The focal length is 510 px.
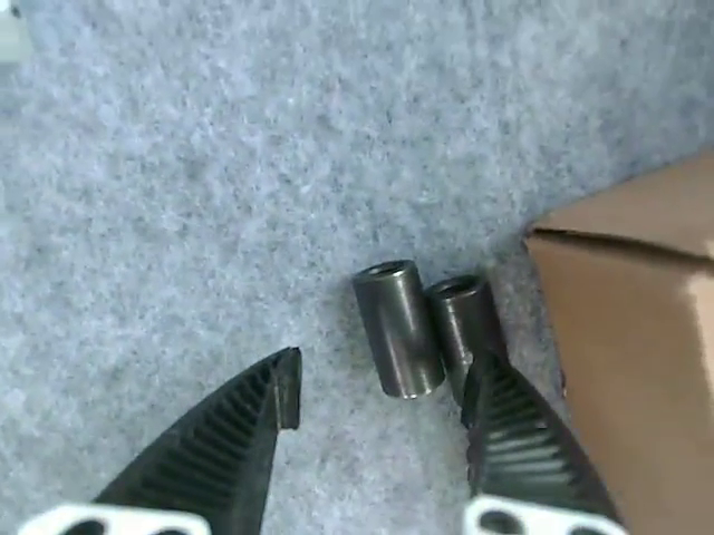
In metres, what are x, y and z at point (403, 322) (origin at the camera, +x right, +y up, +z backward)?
(0.015, -0.017, -0.135)

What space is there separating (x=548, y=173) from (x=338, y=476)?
0.112m

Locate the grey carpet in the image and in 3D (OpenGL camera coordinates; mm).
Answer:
(169, 167), at (-48, 24, -136)

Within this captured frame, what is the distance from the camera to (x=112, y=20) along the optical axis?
129mm

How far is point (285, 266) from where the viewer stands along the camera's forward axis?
0.144 m

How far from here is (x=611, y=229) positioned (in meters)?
0.116

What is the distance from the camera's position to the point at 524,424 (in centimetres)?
9.4

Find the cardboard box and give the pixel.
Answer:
(636, 369)

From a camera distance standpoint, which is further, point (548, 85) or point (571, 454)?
point (548, 85)

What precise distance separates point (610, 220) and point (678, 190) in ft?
0.072

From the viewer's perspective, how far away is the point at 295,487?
0.505 ft

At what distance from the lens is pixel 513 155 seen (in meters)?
0.149

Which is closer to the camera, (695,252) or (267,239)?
(695,252)

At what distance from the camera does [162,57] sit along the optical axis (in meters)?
0.131

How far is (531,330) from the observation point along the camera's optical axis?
15.8 cm

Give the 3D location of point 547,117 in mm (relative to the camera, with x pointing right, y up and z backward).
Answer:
(58, 41, -149)

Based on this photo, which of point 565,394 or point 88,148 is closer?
point 88,148

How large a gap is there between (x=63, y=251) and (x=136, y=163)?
30 millimetres

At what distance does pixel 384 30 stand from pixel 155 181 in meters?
0.074
